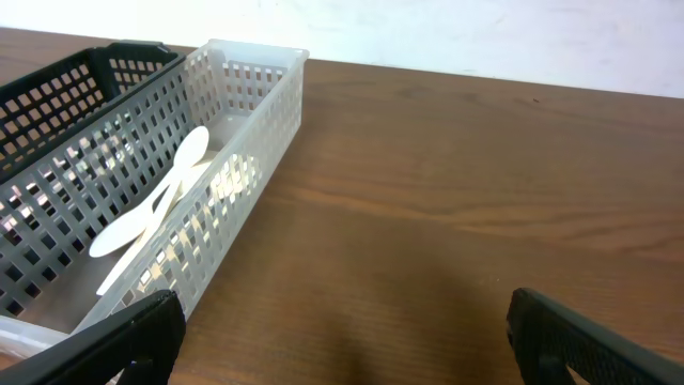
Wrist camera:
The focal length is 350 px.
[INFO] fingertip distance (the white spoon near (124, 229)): 0.258 meters
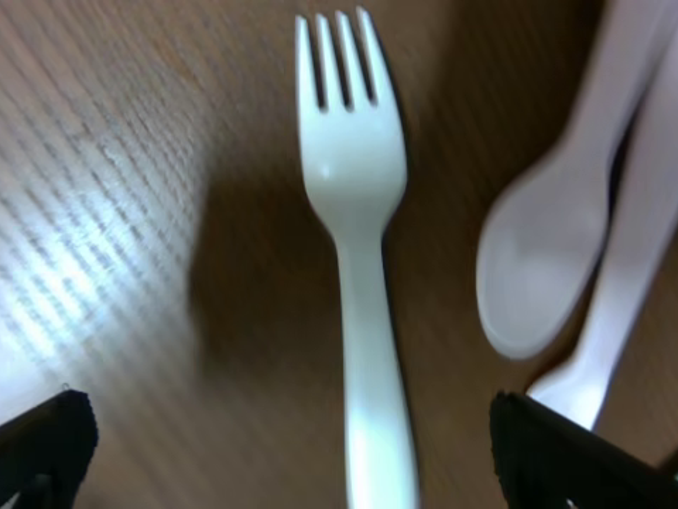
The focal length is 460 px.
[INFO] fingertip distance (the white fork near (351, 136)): 0.070 meters
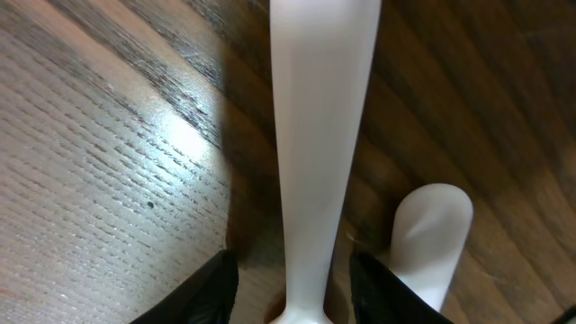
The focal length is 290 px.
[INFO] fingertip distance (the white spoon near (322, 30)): 0.071 meters
